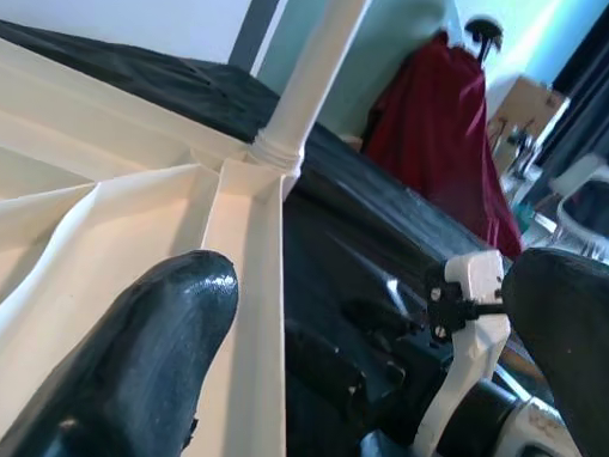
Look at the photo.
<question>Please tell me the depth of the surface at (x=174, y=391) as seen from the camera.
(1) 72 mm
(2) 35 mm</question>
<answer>1</answer>
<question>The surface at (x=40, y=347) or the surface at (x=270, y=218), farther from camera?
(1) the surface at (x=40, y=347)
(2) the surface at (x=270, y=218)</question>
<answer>2</answer>
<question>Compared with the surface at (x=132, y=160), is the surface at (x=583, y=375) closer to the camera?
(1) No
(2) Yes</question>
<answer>2</answer>
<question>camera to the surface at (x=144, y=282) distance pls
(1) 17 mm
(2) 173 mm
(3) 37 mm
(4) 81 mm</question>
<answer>4</answer>
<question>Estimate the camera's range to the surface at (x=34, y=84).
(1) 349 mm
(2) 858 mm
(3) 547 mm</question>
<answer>1</answer>
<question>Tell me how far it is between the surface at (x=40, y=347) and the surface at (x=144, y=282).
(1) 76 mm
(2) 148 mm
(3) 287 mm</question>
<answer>2</answer>
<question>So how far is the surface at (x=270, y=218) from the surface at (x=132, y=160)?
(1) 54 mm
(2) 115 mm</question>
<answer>2</answer>
